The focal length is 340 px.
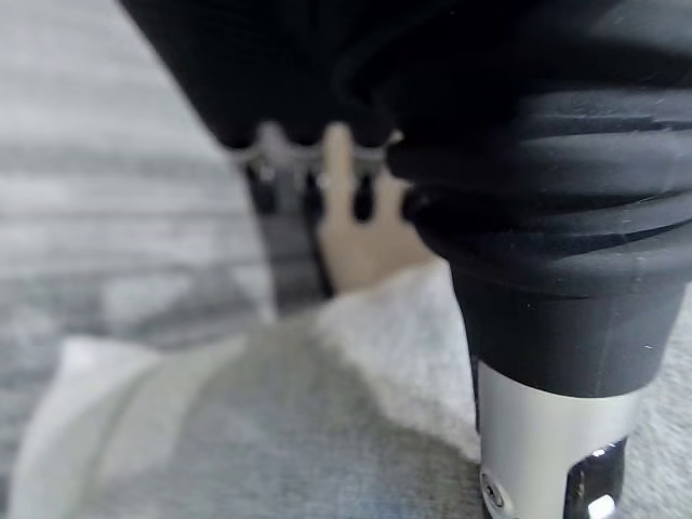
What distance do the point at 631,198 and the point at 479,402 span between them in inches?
2.45

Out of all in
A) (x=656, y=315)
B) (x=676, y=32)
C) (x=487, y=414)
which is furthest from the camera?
(x=487, y=414)

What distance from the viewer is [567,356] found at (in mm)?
70

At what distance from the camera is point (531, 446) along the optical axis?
3.30 inches

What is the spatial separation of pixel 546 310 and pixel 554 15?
49 millimetres

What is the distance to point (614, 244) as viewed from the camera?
0.06m

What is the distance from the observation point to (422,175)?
0.07 meters

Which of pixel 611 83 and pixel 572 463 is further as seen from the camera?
pixel 572 463

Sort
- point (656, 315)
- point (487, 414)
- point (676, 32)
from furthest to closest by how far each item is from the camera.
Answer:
point (487, 414), point (656, 315), point (676, 32)

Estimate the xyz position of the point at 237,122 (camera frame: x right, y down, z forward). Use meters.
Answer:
(-0.033, -0.044, 0.096)

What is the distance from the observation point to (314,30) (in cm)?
6.2

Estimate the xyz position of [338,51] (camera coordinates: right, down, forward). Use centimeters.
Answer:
(-0.3, -4.2, 6.3)

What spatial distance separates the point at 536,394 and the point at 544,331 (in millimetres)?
18

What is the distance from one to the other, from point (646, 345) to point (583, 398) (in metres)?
0.02

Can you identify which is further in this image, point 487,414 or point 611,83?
point 487,414

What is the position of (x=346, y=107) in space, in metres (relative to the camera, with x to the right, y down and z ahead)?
(-0.002, -0.046, 0.090)

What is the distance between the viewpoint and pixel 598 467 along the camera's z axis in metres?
0.08

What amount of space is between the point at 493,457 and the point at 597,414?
1.22 inches

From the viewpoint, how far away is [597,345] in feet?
0.22

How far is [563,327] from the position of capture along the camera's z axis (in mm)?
68

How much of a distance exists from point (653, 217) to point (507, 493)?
0.08 metres

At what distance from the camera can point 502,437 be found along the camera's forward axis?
0.09m

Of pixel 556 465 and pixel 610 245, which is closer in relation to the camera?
pixel 610 245
